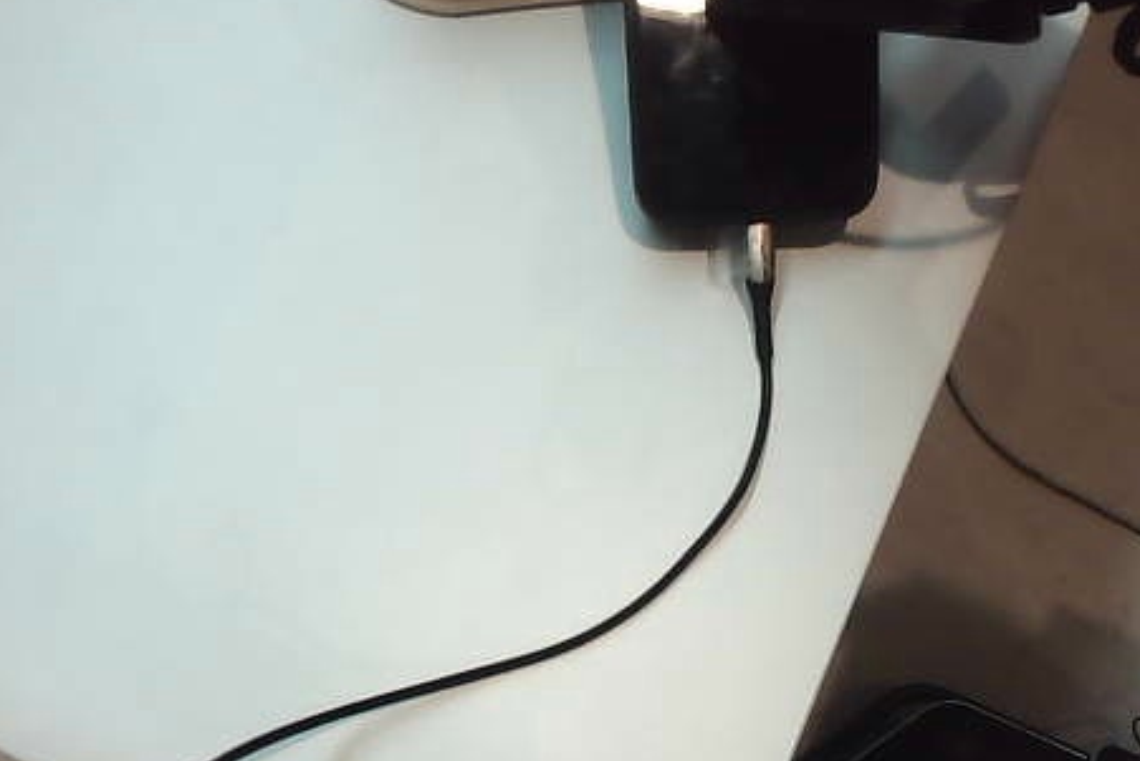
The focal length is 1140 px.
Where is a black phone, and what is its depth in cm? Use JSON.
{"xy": [754, 112], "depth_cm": 36.9}
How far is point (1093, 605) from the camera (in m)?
1.176
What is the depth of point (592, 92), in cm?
40.1
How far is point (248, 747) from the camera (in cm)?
33.7
